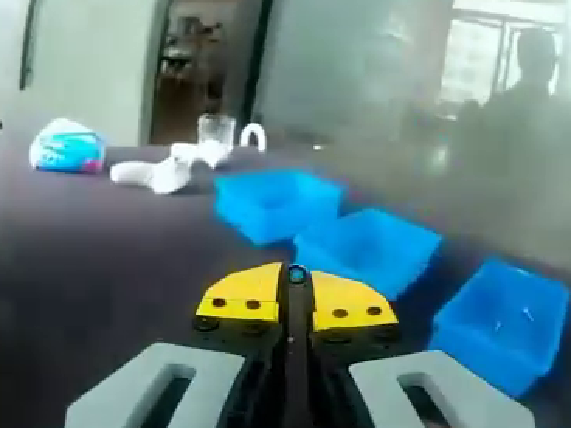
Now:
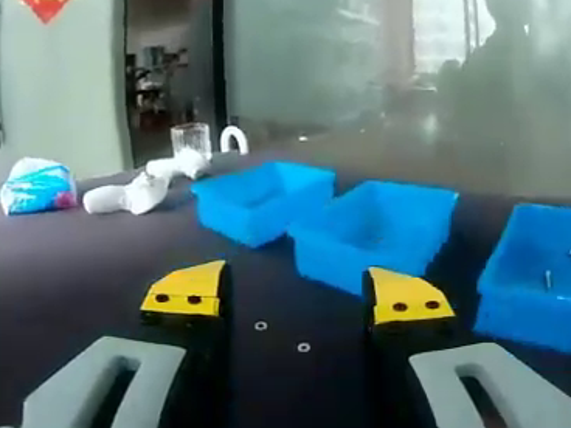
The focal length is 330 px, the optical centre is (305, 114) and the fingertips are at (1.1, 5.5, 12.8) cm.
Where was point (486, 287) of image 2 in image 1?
[441, 322]
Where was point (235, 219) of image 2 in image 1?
[248, 216]
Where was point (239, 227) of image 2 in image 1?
[251, 224]
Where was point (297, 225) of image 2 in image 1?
[302, 235]
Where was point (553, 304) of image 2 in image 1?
[494, 348]
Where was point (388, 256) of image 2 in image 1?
[368, 276]
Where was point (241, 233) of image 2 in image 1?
[251, 230]
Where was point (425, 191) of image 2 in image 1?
[415, 229]
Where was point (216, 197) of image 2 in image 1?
[236, 193]
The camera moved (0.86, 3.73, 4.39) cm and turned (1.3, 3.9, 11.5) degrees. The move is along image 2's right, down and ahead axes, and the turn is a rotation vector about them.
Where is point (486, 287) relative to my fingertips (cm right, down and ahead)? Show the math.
In image 1: (441, 322)
Lens distortion: too large to triangulate
Depth ≈ 17.5 cm
Right of the camera ≈ 12.2 cm
Down from the camera ≈ 11.7 cm
From the fingertips = (right, down, depth) - fingertips = (12.2, 11.7, 17.5) - (1.1, 5.5, 12.8) = (11.1, 6.2, 4.7) cm
If I closed now, would that point be between the fingertips? no
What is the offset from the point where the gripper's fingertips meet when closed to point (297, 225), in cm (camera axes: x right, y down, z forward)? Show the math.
In image 1: (302, 235)
Lens distortion: too large to triangulate
Depth ≈ 29.0 cm
Right of the camera ≈ -0.7 cm
Down from the camera ≈ 10.2 cm
From the fingertips = (right, down, depth) - fingertips = (-0.7, 10.2, 29.0) - (1.1, 5.5, 12.8) = (-1.8, 4.7, 16.2) cm
If I closed now, would that point be between the fingertips? no
